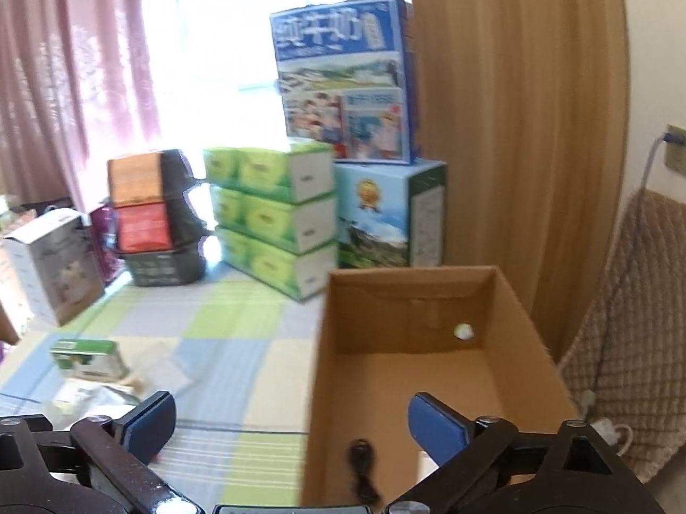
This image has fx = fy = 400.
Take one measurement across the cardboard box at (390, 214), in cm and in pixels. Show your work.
Physical size ≈ 18.2 cm
Edges: (338, 215), (444, 213)
Size in the image = √((444 − 338)² + (215 − 213)²) = 106 px
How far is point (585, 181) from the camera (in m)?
0.657
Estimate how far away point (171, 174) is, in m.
0.656
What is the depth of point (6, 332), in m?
1.146
